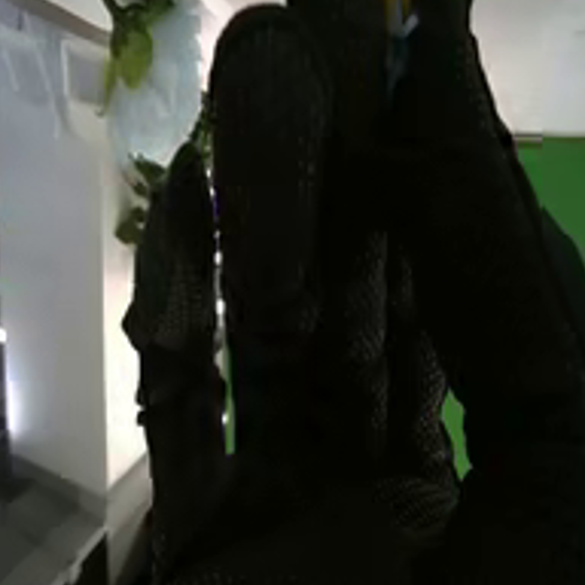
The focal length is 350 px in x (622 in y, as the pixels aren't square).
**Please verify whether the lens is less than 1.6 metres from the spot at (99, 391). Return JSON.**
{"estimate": false}

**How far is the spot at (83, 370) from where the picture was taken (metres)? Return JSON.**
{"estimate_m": 2.926}

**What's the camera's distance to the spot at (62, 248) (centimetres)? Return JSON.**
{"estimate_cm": 283.3}

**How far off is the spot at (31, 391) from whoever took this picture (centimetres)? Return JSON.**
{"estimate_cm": 307.6}

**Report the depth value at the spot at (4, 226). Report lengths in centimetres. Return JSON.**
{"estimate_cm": 293.6}

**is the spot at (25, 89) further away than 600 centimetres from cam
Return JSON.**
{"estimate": false}

